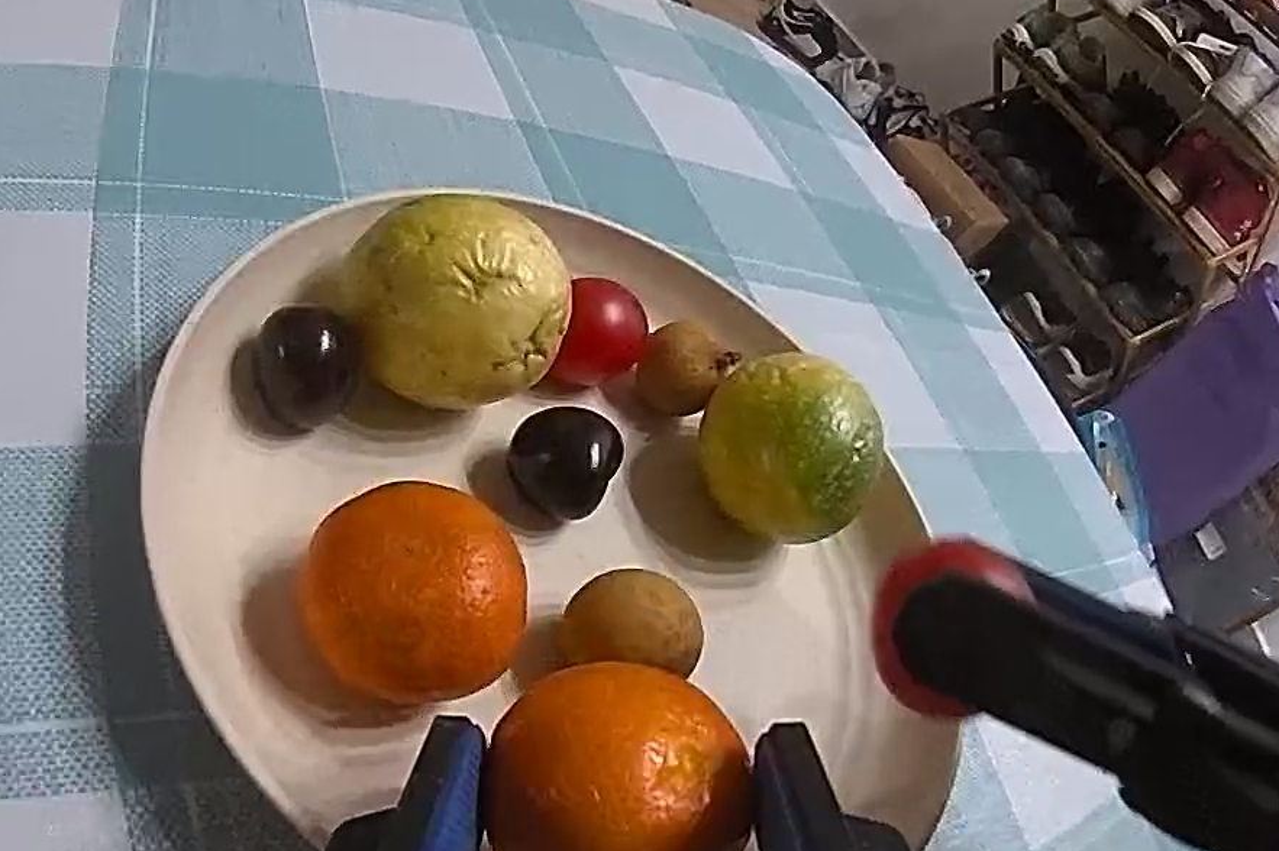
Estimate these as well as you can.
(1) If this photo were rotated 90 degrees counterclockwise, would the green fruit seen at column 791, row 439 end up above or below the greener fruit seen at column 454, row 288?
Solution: above
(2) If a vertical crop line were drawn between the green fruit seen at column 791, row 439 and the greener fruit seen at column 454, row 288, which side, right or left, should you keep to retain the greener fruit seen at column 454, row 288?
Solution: left
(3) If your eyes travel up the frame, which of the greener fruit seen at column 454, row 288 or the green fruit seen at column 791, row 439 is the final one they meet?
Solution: the greener fruit
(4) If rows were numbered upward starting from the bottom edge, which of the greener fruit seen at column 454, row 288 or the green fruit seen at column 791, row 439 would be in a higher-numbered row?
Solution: the greener fruit
